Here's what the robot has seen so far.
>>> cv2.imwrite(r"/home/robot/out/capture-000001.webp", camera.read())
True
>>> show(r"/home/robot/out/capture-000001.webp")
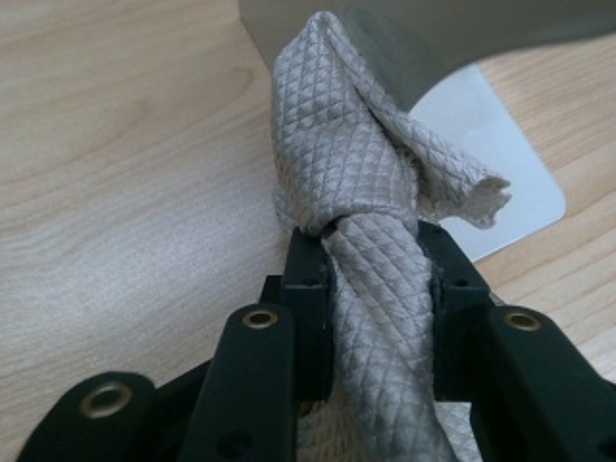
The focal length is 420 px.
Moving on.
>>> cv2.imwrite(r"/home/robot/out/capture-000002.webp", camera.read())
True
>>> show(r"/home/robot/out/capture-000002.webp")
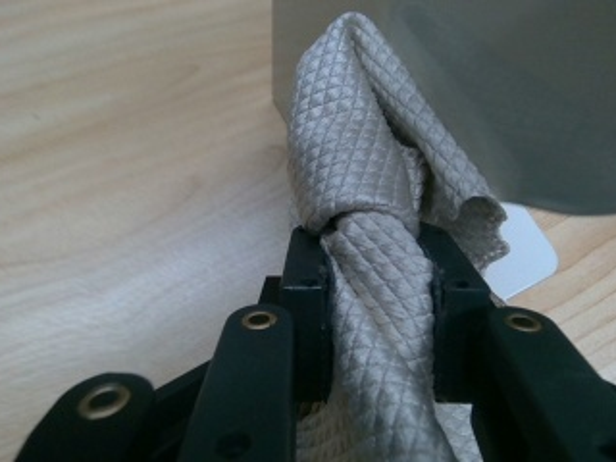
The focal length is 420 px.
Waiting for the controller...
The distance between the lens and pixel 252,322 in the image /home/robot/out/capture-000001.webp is 7.3 cm.
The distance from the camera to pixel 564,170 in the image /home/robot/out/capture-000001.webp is 16.7 cm.
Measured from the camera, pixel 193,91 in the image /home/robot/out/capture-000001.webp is 16.5 cm away.
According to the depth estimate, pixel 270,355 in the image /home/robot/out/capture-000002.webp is 6.4 cm from the camera.
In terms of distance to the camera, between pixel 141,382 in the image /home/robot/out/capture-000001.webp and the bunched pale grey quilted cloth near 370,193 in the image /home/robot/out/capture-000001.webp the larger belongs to the bunched pale grey quilted cloth near 370,193 in the image /home/robot/out/capture-000001.webp.
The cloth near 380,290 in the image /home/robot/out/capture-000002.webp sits 8.1 cm from the camera.
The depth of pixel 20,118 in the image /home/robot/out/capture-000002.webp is 19.2 cm.
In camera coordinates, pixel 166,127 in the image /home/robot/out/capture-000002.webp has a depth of 19.7 cm.
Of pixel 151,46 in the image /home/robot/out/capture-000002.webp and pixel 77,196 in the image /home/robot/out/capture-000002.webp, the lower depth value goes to pixel 77,196 in the image /home/robot/out/capture-000002.webp.
